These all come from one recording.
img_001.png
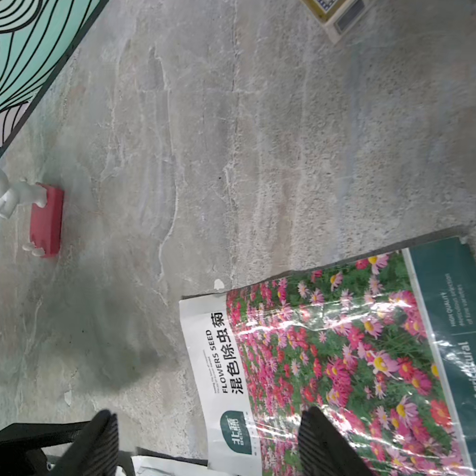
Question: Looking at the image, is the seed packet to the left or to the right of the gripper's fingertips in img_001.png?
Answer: right

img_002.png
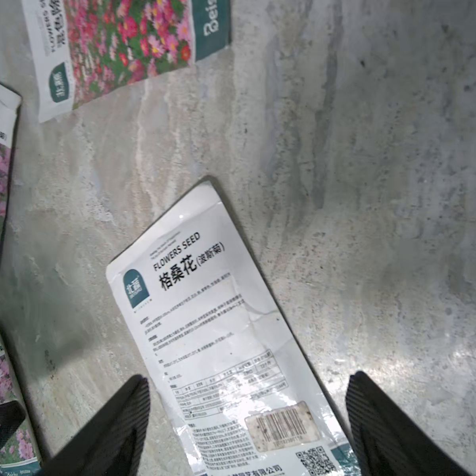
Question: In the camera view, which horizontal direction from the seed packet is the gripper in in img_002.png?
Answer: right

